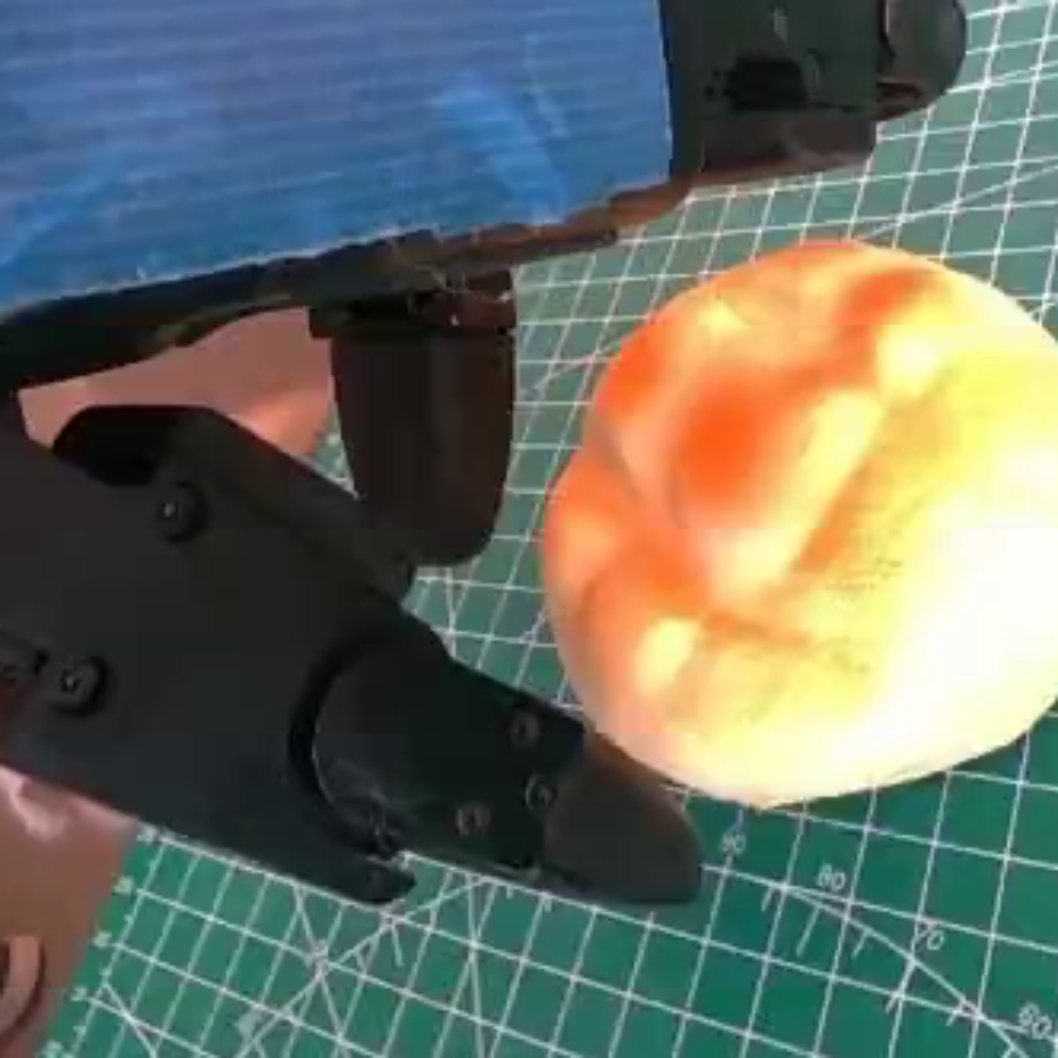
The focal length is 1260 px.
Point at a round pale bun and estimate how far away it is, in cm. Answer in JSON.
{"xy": [826, 556], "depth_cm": 14.8}
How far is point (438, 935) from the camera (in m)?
0.196
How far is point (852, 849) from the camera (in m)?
0.170
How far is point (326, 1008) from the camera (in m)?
0.198
